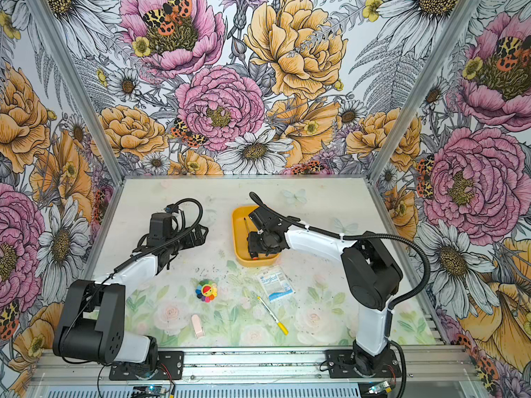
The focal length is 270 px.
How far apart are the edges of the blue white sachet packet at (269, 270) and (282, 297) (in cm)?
9.8
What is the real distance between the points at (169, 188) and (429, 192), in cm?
101.8
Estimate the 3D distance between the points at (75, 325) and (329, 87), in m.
1.01
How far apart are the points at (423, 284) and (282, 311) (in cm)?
46.4
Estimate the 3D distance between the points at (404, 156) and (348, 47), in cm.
48.6
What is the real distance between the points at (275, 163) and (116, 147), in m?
0.70
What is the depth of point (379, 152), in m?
1.18
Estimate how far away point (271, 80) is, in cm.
94.0
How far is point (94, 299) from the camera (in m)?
0.49
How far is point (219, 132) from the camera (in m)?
1.09
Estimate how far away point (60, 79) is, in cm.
86.5
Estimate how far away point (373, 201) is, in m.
1.17
